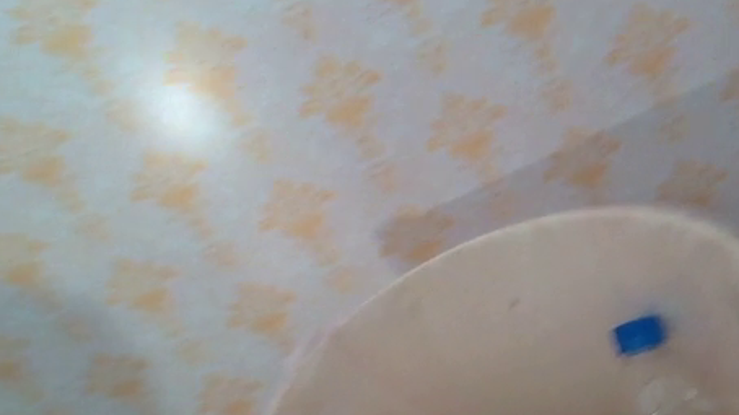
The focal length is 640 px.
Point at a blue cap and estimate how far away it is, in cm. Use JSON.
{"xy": [638, 336], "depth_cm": 38.5}
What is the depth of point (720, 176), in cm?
50.6
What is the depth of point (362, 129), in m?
0.462
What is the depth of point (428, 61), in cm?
44.4
